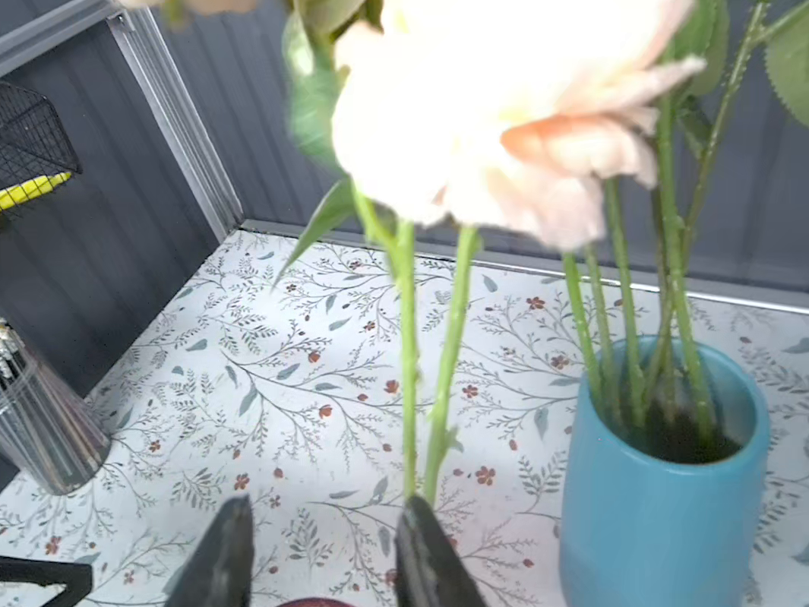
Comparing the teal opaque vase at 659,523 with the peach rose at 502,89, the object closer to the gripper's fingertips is the peach rose.
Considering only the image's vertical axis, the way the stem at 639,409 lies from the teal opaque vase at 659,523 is up.
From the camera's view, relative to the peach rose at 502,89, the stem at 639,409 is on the right.
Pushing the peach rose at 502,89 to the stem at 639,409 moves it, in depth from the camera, farther
